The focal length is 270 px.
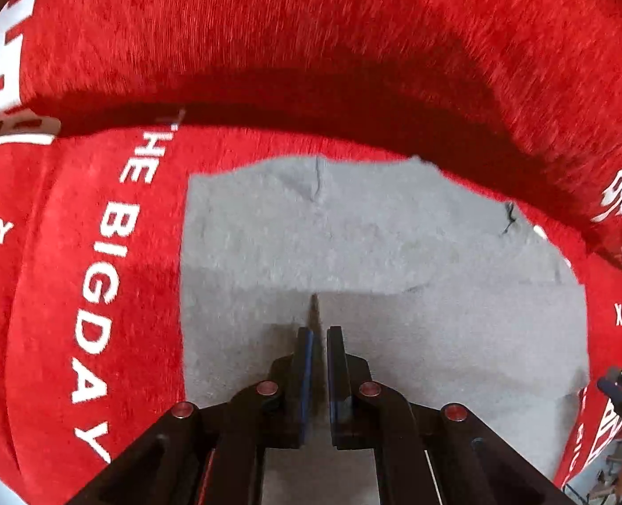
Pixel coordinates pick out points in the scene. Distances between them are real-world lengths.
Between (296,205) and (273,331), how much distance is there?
0.091 metres

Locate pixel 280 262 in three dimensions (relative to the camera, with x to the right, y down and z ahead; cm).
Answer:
(-2.0, 0.6, 18.0)

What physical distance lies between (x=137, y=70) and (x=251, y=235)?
0.579 feet

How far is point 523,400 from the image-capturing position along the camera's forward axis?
150 millimetres

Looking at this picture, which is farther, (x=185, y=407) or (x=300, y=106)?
(x=300, y=106)

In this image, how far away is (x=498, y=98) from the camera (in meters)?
0.154

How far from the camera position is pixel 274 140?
0.237 meters

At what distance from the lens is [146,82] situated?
6.69 inches

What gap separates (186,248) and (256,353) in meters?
0.087

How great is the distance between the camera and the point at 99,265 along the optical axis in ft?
0.541

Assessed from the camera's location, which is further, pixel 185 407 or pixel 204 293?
pixel 204 293

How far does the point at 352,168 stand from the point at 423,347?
0.154m

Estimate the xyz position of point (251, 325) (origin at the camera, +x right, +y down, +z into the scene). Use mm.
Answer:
(-36, 44, 160)

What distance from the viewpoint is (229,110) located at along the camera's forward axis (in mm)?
217

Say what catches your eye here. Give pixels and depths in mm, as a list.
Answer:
- red cover (97, 316): 151 mm
- red backrest (319, 41): 145 mm
- sweater (364, 263): 189 mm

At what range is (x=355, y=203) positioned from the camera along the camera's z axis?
0.688 feet

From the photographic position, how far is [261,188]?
200 millimetres
